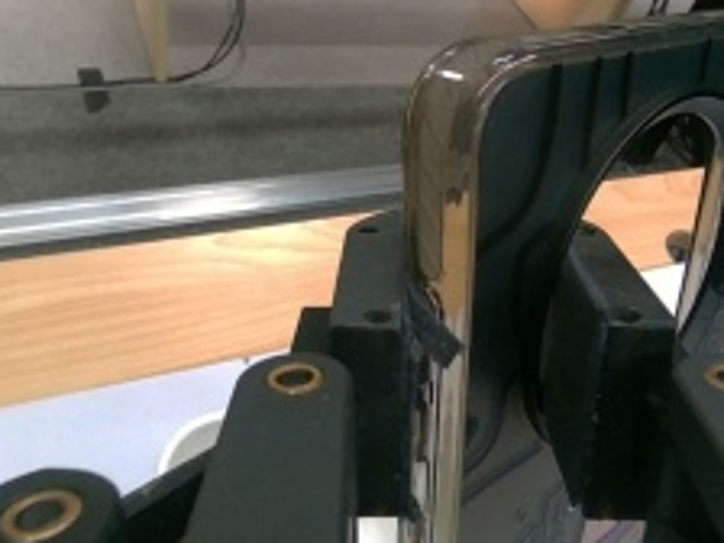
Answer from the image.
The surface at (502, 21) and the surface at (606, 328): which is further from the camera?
The surface at (502, 21).
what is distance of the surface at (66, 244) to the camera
47.4 inches.
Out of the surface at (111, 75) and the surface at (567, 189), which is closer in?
The surface at (567, 189).
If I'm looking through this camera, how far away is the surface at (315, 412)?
2.7 inches.
